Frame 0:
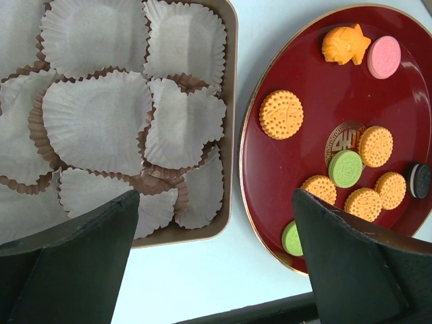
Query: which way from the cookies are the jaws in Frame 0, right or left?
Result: Left
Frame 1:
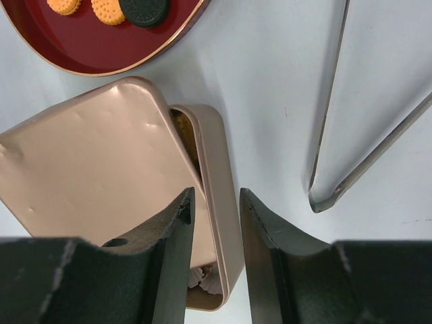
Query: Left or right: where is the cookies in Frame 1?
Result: Left
